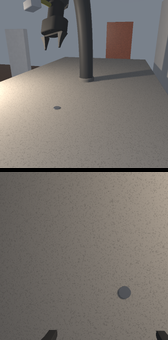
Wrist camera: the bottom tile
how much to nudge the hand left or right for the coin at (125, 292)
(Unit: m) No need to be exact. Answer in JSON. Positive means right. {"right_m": 0.04}
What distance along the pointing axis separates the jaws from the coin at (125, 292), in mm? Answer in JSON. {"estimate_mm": 194}
